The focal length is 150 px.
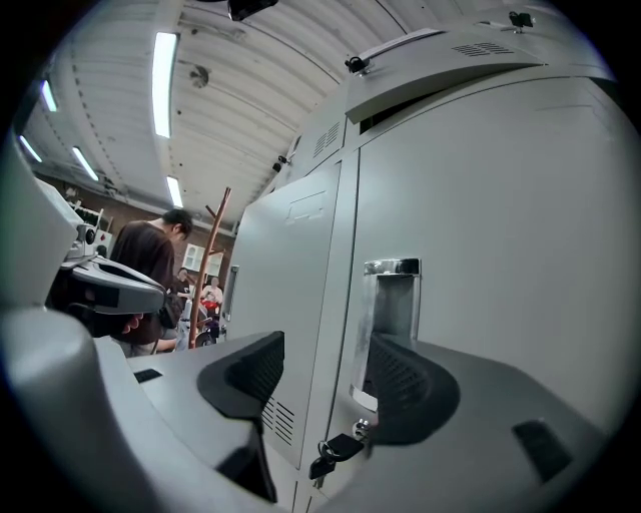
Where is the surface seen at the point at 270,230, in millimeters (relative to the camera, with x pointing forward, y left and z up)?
(235, 87, 45)

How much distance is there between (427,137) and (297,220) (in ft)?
0.565

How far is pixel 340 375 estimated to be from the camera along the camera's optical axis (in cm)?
10.5

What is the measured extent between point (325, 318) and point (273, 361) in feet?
0.225

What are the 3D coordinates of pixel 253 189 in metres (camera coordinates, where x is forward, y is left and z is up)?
(2.625, 1.367, 1.333)

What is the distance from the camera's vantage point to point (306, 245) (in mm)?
179

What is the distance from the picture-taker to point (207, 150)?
1647mm

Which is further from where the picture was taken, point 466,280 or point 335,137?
point 335,137

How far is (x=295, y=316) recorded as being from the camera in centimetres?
16.1

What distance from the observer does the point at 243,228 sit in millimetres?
303

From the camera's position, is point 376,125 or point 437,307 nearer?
point 437,307

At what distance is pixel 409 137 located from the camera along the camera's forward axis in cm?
10.9

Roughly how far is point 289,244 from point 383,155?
0.497 ft

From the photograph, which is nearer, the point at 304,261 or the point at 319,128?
the point at 304,261

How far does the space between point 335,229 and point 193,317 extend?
888 millimetres

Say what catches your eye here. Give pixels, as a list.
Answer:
- lower-middle door (501, 281)

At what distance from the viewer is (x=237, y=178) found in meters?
2.301

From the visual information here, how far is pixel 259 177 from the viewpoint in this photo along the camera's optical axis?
231.6 cm
